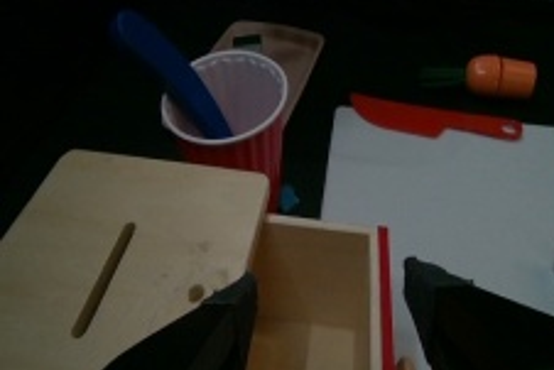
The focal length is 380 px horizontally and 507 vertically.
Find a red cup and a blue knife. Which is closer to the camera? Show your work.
Red cup: pixel (221, 91), depth ≈ 31.9 cm
Blue knife: pixel (148, 47), depth ≈ 25.5 cm
Comparison: 25.5 < 31.9
Closer to the camera: blue knife
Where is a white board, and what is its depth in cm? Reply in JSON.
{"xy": [466, 199], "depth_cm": 35.3}
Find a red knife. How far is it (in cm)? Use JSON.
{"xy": [430, 121], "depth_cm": 41.4}
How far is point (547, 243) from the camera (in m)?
0.32
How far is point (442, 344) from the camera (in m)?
0.12
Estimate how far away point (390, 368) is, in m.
0.18
